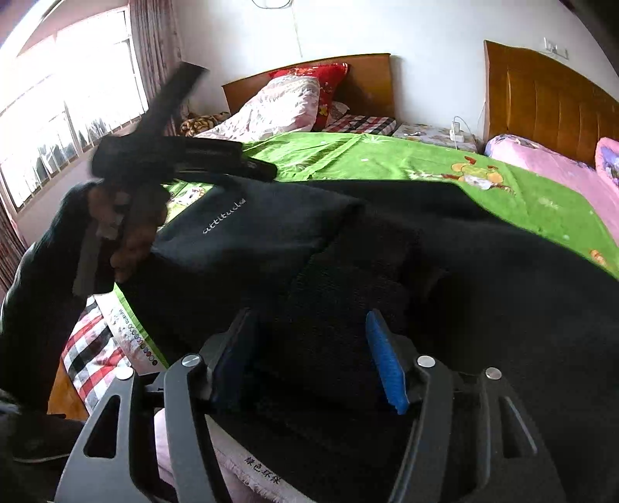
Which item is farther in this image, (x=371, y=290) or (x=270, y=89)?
(x=270, y=89)

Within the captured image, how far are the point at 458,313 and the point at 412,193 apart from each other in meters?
0.141

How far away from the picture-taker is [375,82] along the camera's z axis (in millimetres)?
1213

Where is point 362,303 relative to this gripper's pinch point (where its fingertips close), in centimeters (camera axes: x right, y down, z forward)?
(2.8, -0.9, 0.5)

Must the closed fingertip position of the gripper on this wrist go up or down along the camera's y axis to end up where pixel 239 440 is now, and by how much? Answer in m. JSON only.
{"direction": "down", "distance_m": 0.074}

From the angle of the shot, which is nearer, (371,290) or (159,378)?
(159,378)

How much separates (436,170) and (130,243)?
41.4cm

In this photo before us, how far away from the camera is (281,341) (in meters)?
0.126

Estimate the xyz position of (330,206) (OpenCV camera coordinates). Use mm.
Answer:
(16, -41, 197)

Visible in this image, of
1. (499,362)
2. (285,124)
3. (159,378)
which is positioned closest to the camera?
(159,378)

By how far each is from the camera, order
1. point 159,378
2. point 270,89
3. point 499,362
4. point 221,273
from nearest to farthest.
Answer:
1. point 159,378
2. point 499,362
3. point 221,273
4. point 270,89

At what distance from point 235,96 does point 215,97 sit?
308 mm

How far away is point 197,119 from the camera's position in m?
1.706

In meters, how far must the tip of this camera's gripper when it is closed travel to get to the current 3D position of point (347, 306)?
0.021

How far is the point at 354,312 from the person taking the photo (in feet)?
0.428

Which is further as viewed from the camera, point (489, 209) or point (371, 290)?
point (489, 209)

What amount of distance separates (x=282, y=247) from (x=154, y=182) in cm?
11.7

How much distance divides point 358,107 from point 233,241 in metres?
1.611

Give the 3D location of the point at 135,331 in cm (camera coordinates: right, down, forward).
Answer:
(-17.6, 7.5, 18.3)

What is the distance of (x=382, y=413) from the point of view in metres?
0.101

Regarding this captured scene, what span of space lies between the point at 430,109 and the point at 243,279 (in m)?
1.619

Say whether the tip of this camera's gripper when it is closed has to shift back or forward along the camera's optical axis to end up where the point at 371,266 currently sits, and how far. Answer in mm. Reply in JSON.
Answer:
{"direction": "forward", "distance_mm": 25}

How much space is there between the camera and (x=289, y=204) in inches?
8.52

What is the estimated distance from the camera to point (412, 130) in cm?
117.7

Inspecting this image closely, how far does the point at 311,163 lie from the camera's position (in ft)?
1.314

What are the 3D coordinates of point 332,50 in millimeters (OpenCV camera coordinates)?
(145, -1412, 1191)

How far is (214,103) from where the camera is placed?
6.251 feet
